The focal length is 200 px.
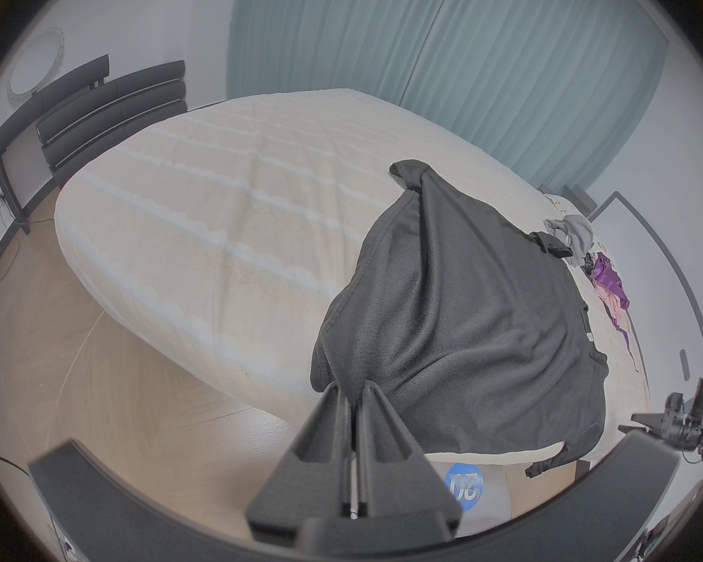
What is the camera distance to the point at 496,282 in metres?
0.221

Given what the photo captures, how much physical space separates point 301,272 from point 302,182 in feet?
0.443

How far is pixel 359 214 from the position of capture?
231 mm

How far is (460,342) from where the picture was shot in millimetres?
158

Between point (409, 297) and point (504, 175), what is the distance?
1009 mm

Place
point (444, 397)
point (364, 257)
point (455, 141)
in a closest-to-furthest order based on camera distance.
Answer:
1. point (444, 397)
2. point (364, 257)
3. point (455, 141)

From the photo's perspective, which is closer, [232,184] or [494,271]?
[232,184]

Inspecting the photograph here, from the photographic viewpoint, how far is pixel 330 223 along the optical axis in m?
0.209

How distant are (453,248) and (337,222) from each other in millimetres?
142

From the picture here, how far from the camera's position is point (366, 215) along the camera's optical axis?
23.3 centimetres

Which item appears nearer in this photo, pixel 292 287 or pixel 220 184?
pixel 292 287

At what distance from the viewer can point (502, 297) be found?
20.9 cm

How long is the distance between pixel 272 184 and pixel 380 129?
0.430m

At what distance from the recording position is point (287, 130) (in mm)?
323

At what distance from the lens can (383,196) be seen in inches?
10.52

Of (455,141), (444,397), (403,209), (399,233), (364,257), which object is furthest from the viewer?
(455,141)

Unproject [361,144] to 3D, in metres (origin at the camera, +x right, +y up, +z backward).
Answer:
(0.018, 0.273, -0.359)

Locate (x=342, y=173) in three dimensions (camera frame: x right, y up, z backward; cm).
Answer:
(-1.4, 15.5, -27.2)

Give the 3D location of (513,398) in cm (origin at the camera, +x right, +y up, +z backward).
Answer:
(15.0, -11.0, -13.9)

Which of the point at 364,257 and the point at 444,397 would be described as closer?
the point at 444,397

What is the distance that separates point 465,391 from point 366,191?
0.255m

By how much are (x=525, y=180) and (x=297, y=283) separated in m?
1.960

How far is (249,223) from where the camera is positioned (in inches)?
7.10
